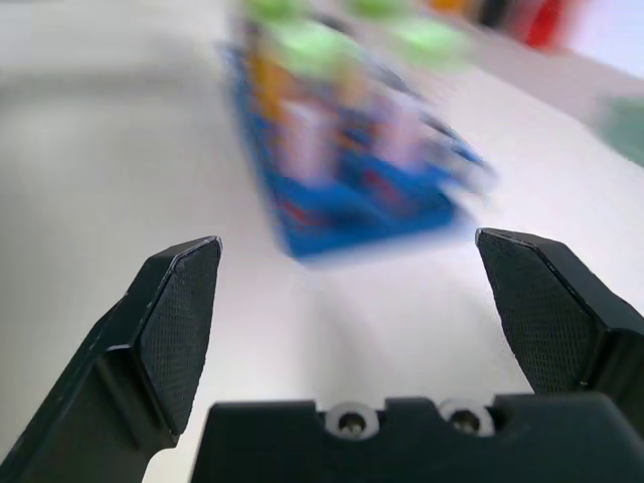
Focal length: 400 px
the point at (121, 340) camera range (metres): 0.060
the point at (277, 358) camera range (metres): 0.194
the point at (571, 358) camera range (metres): 0.067
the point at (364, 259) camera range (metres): 0.245
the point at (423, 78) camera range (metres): 0.199
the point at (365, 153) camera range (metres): 0.218
